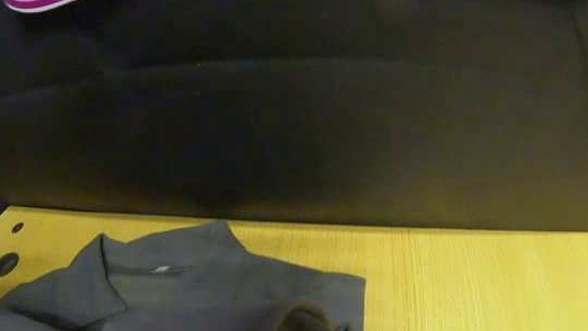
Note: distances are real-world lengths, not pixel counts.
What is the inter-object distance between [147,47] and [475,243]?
1.300 feet

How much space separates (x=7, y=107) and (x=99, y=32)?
152 millimetres

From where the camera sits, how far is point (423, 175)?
30.4cm

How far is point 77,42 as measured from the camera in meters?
0.197

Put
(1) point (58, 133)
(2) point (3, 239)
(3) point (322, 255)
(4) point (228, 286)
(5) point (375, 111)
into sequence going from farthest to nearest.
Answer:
1. (2) point (3, 239)
2. (3) point (322, 255)
3. (4) point (228, 286)
4. (1) point (58, 133)
5. (5) point (375, 111)

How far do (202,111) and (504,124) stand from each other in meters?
0.235

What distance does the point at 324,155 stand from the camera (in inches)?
11.52

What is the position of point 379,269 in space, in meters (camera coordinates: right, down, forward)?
(0.094, 0.120, 0.352)

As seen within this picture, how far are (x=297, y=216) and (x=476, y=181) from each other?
0.196 m

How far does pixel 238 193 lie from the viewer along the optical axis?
0.355 metres

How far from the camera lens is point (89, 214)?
458 millimetres

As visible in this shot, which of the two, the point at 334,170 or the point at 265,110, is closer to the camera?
the point at 265,110

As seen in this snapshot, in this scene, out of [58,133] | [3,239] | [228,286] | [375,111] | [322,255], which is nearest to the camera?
[375,111]

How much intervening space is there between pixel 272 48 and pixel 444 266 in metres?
0.301

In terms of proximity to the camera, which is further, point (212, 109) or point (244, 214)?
point (244, 214)

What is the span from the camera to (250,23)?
7.62 inches

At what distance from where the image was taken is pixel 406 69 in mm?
215

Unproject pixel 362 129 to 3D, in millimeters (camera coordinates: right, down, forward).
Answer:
(53, -31, 264)

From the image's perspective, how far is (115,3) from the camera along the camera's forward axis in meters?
0.175

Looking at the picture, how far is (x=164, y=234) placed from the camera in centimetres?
40.0

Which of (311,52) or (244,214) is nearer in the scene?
(311,52)

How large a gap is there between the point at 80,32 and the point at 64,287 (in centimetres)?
32.0

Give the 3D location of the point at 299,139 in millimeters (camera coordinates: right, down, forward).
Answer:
(5, -23, 278)
